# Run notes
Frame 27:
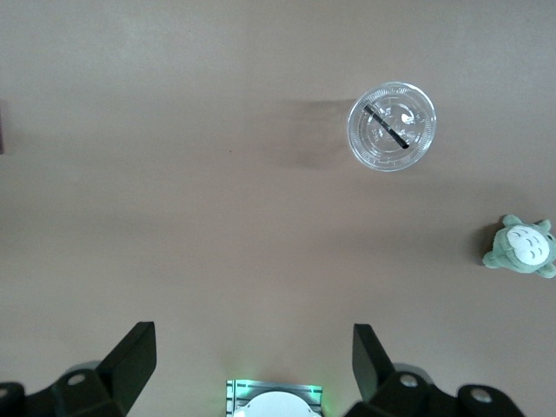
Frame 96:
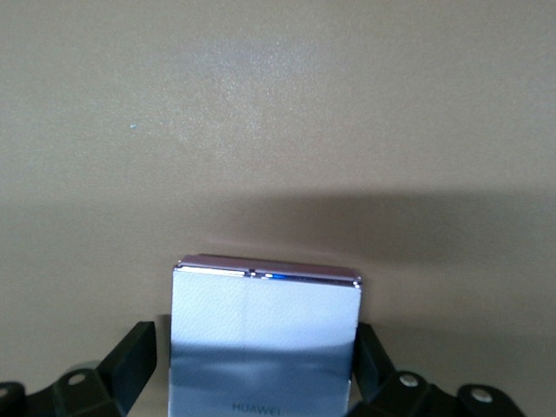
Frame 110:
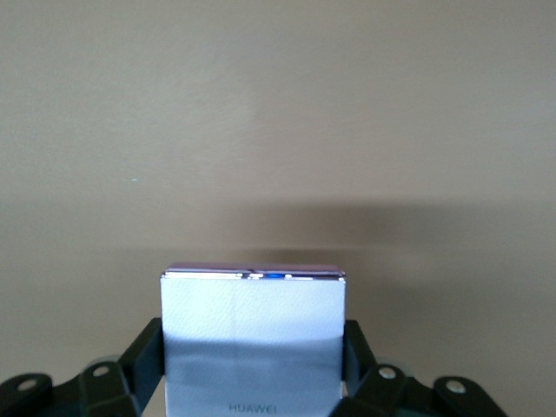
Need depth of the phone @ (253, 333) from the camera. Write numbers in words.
Thirteen centimetres.
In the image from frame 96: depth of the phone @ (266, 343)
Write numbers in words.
Thirteen centimetres.
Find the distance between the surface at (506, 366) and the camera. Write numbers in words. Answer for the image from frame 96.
Fourteen centimetres.
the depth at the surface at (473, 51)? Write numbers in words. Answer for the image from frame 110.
Twenty-one centimetres.
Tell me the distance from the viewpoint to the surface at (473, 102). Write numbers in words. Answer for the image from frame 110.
Twenty-two centimetres.
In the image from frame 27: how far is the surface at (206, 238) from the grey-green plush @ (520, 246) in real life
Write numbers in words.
Fifty centimetres.
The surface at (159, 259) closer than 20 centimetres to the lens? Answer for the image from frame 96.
Yes.
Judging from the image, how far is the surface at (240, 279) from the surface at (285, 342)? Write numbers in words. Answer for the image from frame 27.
Sixteen centimetres.
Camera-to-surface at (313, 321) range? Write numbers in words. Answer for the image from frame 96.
Thirteen centimetres.
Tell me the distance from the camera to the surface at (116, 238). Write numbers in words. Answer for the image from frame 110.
Twenty-four centimetres.
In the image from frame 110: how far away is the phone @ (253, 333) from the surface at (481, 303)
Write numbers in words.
Eighteen centimetres.
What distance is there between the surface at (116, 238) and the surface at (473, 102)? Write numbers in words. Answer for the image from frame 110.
Twenty-six centimetres.
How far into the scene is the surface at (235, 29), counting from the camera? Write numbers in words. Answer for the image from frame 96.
Thirteen centimetres.
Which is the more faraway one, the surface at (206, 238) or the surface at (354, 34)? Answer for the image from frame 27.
The surface at (206, 238).
